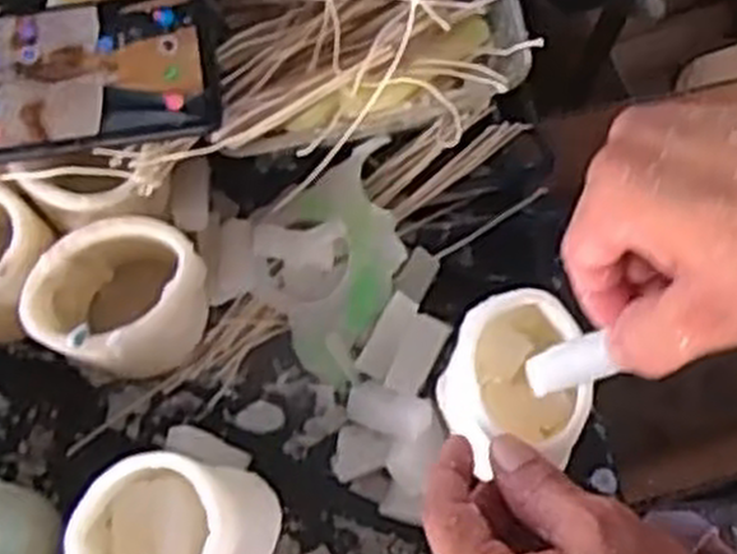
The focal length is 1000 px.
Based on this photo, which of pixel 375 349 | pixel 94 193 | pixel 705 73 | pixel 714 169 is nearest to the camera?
pixel 714 169

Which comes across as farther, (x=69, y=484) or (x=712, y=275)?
(x=69, y=484)

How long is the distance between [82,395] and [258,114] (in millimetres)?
173

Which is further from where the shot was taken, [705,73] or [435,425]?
[705,73]

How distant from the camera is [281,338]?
0.53 m

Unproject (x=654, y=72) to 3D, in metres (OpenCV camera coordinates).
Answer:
(0.368, -0.263, 1.265)

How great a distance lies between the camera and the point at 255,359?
1.739 ft

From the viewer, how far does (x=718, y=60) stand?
0.98 meters

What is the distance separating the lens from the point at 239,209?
538 mm

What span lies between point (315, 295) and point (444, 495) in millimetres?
169

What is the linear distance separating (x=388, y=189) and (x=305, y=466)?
0.15 m

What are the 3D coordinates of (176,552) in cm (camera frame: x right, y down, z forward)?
(-7.7, 11.0, 41.1)

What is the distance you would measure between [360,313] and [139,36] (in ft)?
0.57

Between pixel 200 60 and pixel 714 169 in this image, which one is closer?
pixel 714 169

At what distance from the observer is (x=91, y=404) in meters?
0.52

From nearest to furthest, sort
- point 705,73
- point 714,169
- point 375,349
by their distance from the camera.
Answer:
point 714,169 < point 375,349 < point 705,73

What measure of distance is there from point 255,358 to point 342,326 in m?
0.05

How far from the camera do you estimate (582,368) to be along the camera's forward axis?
0.39m

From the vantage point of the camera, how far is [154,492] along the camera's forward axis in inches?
16.81

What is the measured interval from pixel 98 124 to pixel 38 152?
3.0 centimetres

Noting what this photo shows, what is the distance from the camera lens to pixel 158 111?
1.497ft

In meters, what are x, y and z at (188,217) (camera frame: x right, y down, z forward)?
(-0.094, -0.031, 0.521)

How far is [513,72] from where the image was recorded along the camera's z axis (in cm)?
50.0
